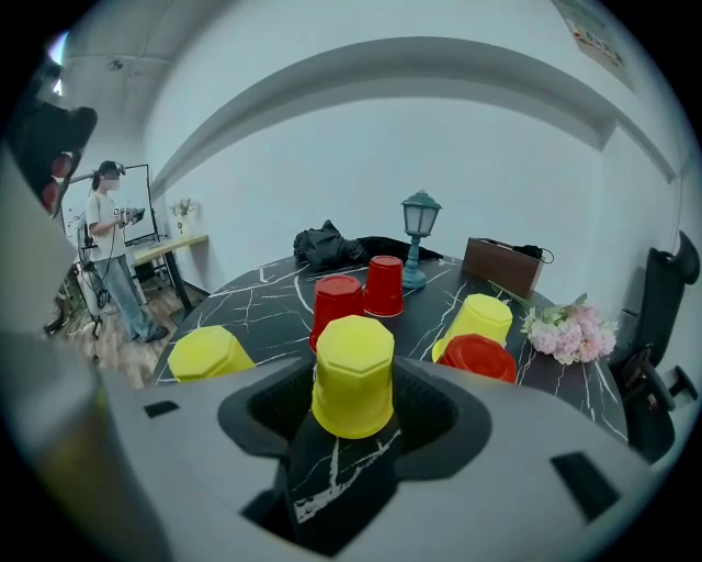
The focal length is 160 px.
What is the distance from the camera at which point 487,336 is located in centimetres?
11.9

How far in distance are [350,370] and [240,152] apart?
48.38 inches

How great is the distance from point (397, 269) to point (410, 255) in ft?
0.41

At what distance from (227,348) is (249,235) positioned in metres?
1.08

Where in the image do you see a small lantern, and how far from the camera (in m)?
(419,236), 0.299 m

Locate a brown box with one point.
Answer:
[505,265]

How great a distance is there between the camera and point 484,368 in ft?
0.24

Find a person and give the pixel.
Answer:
(115, 247)

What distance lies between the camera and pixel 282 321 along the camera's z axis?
230 millimetres

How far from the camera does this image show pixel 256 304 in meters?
0.27

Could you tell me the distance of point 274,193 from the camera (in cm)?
76.5

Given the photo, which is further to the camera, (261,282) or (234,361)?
(261,282)

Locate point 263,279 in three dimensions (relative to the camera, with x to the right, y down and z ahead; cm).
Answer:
(-20.0, 0.0, 35.8)

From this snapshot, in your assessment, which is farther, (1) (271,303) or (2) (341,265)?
(2) (341,265)

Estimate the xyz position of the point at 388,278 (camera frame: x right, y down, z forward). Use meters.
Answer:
(0.055, -0.002, 0.232)

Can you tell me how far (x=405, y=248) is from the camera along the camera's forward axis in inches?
19.22

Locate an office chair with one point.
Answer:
(657, 307)

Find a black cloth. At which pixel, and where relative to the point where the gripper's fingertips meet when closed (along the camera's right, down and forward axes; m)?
(330, 245), offset (-0.044, -0.142, 0.316)

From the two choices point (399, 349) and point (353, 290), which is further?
point (399, 349)

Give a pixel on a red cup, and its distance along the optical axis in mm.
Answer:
(477, 357), 79 mm

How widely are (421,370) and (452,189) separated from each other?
65.6 centimetres

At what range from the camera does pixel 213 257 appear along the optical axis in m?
1.20

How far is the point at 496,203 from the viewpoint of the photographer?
17.94 inches
